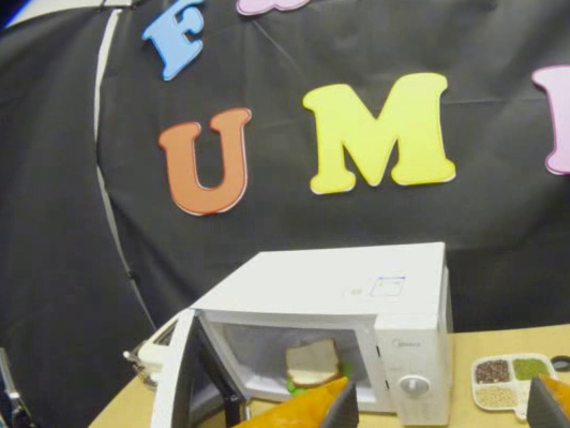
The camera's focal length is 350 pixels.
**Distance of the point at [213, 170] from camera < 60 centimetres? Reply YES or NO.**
NO

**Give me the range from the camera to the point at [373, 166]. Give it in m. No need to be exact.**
0.82 metres

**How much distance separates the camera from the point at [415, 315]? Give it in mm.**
392 millimetres

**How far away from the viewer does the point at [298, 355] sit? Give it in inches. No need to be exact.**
25 inches

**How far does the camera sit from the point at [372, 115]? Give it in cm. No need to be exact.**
80 centimetres

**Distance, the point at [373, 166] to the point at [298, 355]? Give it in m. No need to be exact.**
0.52 metres

